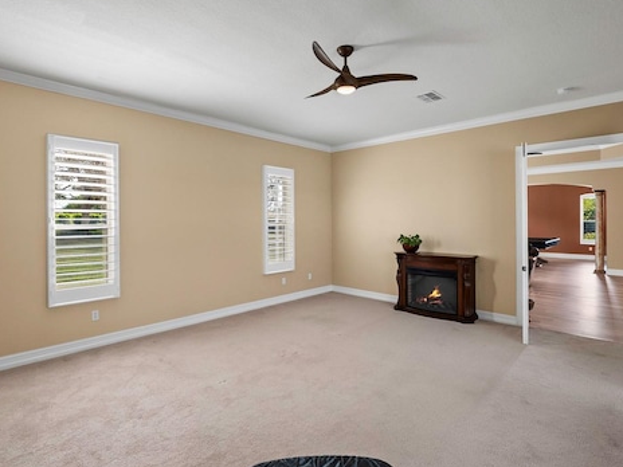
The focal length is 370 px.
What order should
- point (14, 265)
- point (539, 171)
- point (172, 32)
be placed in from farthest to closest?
point (539, 171), point (14, 265), point (172, 32)

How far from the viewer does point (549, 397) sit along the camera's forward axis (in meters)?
3.01

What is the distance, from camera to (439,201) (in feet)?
19.4

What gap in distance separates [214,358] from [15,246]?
7.50 ft

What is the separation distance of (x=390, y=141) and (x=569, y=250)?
32.1 ft

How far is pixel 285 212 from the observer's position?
654 centimetres

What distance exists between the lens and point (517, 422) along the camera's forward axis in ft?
8.69

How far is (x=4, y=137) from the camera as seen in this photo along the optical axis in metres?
3.70

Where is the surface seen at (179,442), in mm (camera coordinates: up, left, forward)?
(-1386, 874, 2454)

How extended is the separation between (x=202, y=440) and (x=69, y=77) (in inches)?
148

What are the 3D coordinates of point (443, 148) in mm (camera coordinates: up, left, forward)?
(1336, -2088, 5855)

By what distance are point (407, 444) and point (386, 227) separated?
4.52m

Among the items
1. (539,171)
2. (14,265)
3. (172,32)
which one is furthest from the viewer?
(539,171)

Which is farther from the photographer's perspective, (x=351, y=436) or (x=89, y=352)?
(x=89, y=352)

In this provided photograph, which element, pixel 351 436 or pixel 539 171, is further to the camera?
pixel 539 171

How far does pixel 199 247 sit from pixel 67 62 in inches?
104

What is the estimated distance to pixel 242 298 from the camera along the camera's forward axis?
19.2ft

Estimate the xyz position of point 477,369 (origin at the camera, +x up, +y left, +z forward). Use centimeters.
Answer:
(-133, -161, 358)

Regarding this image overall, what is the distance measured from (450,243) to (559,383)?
280 centimetres

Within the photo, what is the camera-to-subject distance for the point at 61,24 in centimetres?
287

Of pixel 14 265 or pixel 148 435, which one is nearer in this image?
pixel 148 435

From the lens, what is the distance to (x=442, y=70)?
3714 millimetres

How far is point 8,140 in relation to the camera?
3721mm
